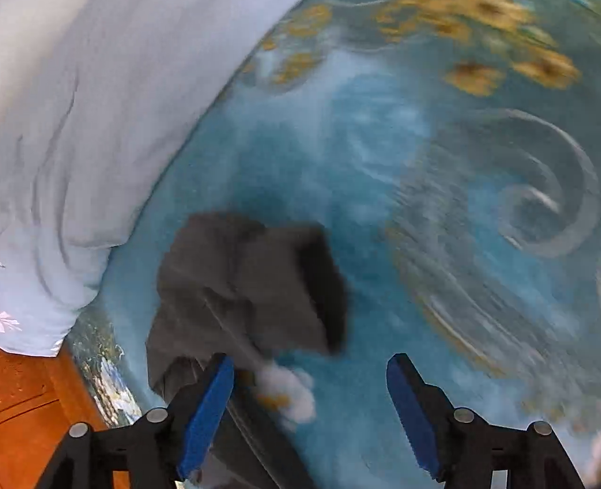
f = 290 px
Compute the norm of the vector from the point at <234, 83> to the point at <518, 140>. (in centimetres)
21.7 cm.
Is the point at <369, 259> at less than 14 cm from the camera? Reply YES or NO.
NO.
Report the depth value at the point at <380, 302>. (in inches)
6.7 in.
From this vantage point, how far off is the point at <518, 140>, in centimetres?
12.0 cm.
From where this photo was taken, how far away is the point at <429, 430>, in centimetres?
6.1 cm.
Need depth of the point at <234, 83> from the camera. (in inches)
8.7 in.
